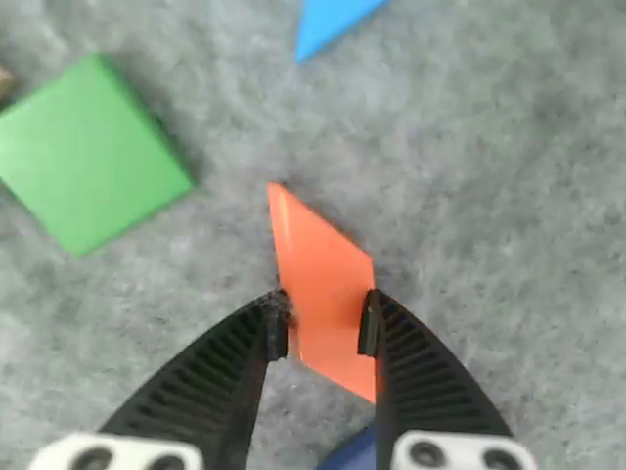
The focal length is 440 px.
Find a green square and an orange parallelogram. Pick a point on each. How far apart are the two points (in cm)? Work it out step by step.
Green square: at (88, 180), depth ≈ 10.4 cm
Orange parallelogram: at (323, 270), depth ≈ 12.1 cm
Gap across the image ≈ 6.0 cm
Depth gap = 12.1 - 10.4 = 1.7 cm
Total distance = √(gap across the image² + depth gap²) = √(6.0² + 1.7²) = 6.2 cm
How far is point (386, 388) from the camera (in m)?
0.091
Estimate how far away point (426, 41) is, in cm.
11.2
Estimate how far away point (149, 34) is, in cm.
10.6
